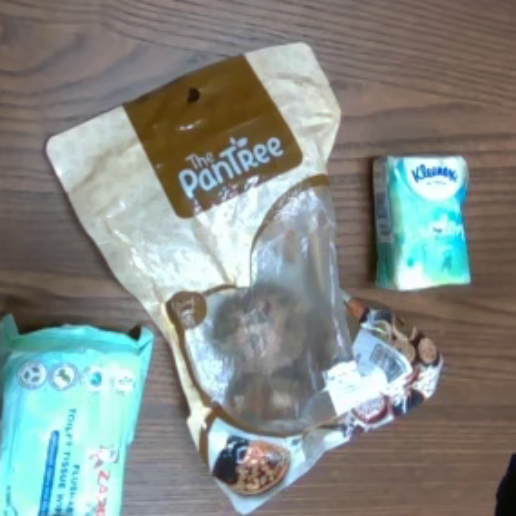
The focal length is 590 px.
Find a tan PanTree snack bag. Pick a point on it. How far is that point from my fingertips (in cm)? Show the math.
Where the fingertips would meet: pixel (212, 476), depth: about 9.5 cm
Tan PanTree snack bag: pixel (192, 176), depth: about 28.5 cm
Forward = object depth - fingertip depth = 28.5 - 9.5 = 19.0 cm
Right of the fingertips: about -1.1 cm
Down from the fingertips: about -7.8 cm
Distance = sqrt(forward^2 + right^2 + down^2) = sqrt(19.0^2 + (-1.1)^2 + (-7.8)^2) = 20.6 cm
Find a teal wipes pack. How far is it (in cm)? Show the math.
Location: (73, 368)
Opposite edges: (0, 436), (126, 454)
Size in pixels = sqrt((126 - 0)^2 + (454 - 436)^2) = 127 px
Physical size: about 6.4 cm
Distance from the camera = focal length * physical size / size in pixels = 590 * 6.4 / 127 = 29.7 cm
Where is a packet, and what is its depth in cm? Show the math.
Location: (419, 183)
Opposite edges: (419, 158), (423, 286)
Size in pixels = sqrt((423 - 419)^2 + (286 - 158)^2) = 128 px
Physical size: about 7.1 cm
Distance from the camera = focal length * physical size / size in pixels = 590 * 7.1 / 128 = 32.7 cm
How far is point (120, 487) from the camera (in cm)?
31.1
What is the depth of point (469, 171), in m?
0.37
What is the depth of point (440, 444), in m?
0.39
